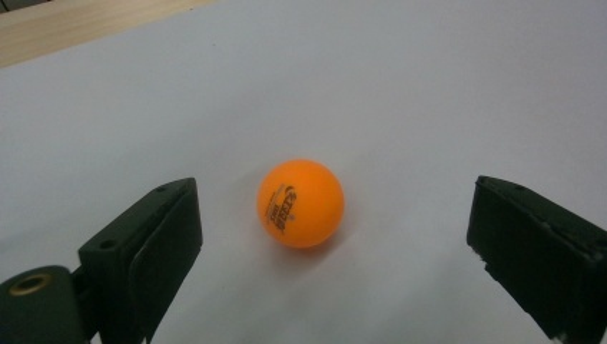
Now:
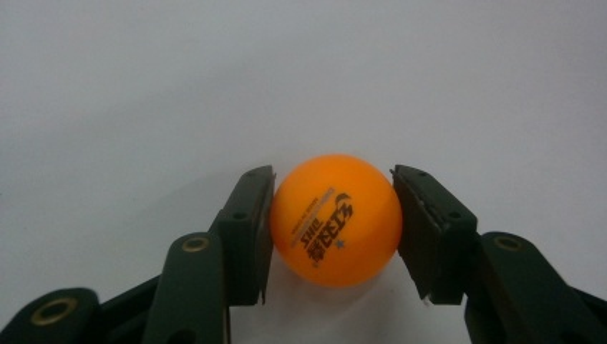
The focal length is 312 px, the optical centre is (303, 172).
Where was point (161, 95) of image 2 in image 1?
[171, 136]
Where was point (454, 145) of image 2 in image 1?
[404, 150]
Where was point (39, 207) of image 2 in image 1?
[92, 228]
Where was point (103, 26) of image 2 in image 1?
[123, 88]
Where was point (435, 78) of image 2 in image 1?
[387, 97]
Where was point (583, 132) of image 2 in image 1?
[512, 128]
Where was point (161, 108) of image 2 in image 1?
[172, 146]
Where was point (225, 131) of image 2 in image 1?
[222, 159]
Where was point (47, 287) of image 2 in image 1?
hidden
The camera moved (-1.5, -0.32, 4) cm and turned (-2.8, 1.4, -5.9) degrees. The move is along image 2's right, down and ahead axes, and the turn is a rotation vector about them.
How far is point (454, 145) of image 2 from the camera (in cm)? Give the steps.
In image 1: (404, 150)
Lens distortion: small
Corrected for the turn = (404, 150) rotated by (2.8, -1.4, 5.9) degrees = (399, 145)
Parallax in x = 399 - 454 = -55 px
Pixels from centre = 399 - 303 = 96 px
Depth = (focal length * move right - pixels from centre * move ahead) / parallax = (312 * (-1.5) - 96 * 4) / (-55) = (-468 - 384) / (-55) = -852 / (-55) = 15.5 cm
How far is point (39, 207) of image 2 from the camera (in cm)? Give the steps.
In image 1: (92, 228)
Lens distortion: small
Corrected for the turn = (92, 228) rotated by (2.8, -1.4, 5.9) degrees = (78, 191)
Parallax in x = 78 - 39 = 39 px
Pixels from centre = 78 - 303 = -225 px
Depth = (focal length * move right - pixels from centre * move ahead) / parallax = (312 * (-1.5) - (-225) * 4) / 39 = (-468 - (-900)) / 39 = 432 / 39 = 11.1 cm
